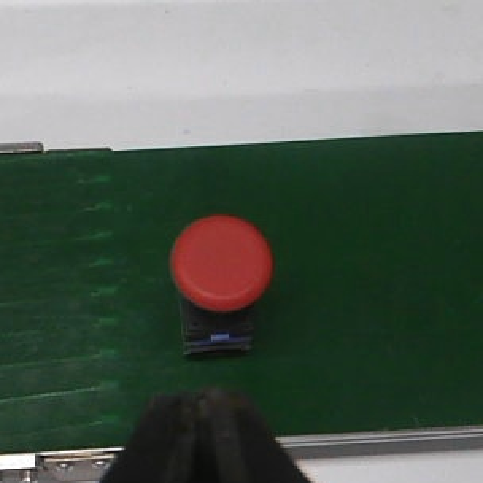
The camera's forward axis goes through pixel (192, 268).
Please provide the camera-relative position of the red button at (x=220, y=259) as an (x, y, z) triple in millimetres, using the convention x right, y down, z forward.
(11, -3, 299)
